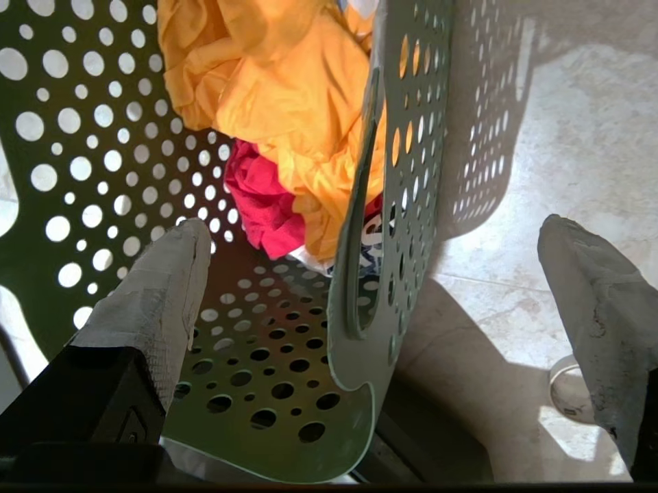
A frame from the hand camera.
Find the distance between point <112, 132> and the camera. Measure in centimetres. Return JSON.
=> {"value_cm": 36.4}
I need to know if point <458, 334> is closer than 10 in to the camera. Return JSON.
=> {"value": false}
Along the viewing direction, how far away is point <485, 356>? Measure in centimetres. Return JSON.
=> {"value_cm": 54.6}
